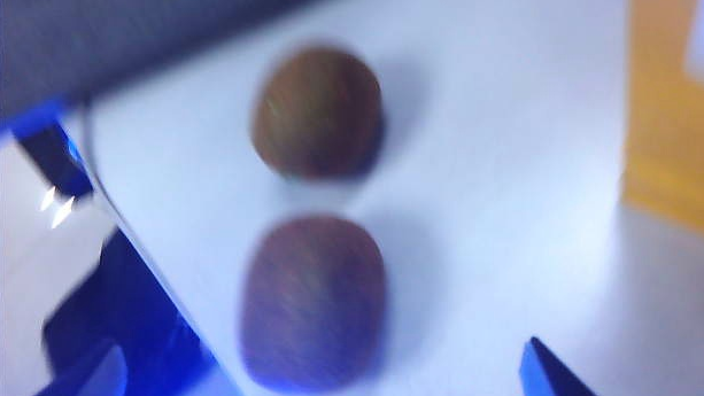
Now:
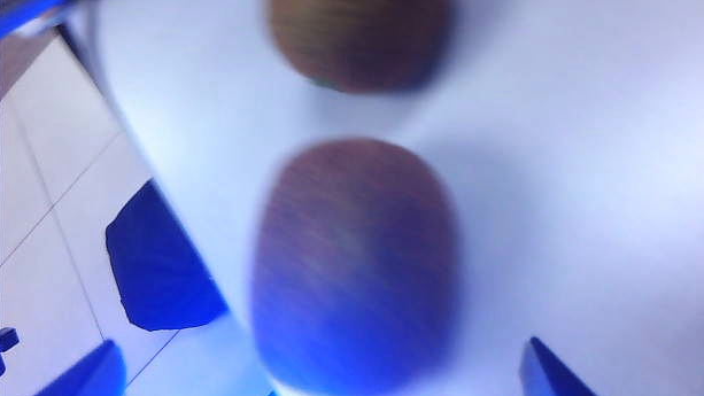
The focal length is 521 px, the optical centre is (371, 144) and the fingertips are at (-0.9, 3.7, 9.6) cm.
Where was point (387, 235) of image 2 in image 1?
[341, 280]
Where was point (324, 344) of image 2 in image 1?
[298, 356]
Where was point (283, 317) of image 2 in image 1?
[267, 338]
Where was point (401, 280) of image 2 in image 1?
[352, 310]
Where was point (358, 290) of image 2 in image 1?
[323, 317]
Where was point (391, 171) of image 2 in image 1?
[343, 237]
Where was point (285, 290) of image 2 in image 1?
[270, 319]
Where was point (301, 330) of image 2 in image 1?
[281, 346]
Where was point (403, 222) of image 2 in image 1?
[352, 271]
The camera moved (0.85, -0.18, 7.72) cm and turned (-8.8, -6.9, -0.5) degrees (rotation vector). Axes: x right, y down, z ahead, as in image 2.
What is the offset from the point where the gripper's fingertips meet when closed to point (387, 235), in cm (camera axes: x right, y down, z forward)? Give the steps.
In image 1: (341, 280)
Lens distortion: small
With the camera's turn undone = (341, 280) rotated by (8.8, 6.9, 0.5) degrees = (403, 197)
Parallax in y = 197 - 235 = -38 px
Pixels from centre = 197 - 144 = 53 px
Depth = (focal length * move down - pixels from centre * move ahead) / parallax = (521 * (-0.18) - 53 * 7.72) / (-38) = (-93.78 - 409.16) / (-38) = -502.94 / (-38) = 13.2 cm
Right of the camera = (x - centre x) * depth / focal length = (387 - 371) * 13.2 / 521 = 0.4 cm
Down from the camera = (y - centre y) * depth / focal length = (235 - 144) * 13.2 / 521 = 2.3 cm
Offset = (right, down, depth) - fingertips = (0.4, 2.3, 13.2) - (-0.9, 3.7, 9.6) = (1.3, -1.4, 3.6) cm
Between the fingers? no
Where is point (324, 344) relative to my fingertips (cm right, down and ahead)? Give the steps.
In image 1: (298, 356)
Lens distortion: small
With the camera's turn undone = (298, 356) rotated by (8.8, 6.9, 0.5) degrees = (362, 266)
Parallax in y = 266 - 344 = -78 px
Pixels from centre = 266 - 144 = 122 px
Depth = (focal length * move down - pixels from centre * move ahead) / parallax = (521 * (-0.18) - 122 * 7.72) / (-78) = (-93.78 - 941.84) / (-78) = -1035.62 / (-78) = 13.3 cm
Right of the camera = (x - centre x) * depth / focal length = (324 - 371) * 13.3 / 521 = -1.2 cm
Down from the camera = (y - centre y) * depth / focal length = (344 - 144) * 13.3 / 521 = 5.1 cm
Offset = (right, down, depth) - fingertips = (-1.2, 5.1, 13.3) - (-0.9, 3.7, 9.6) = (-0.3, 1.4, 3.7) cm
Between the fingers? no
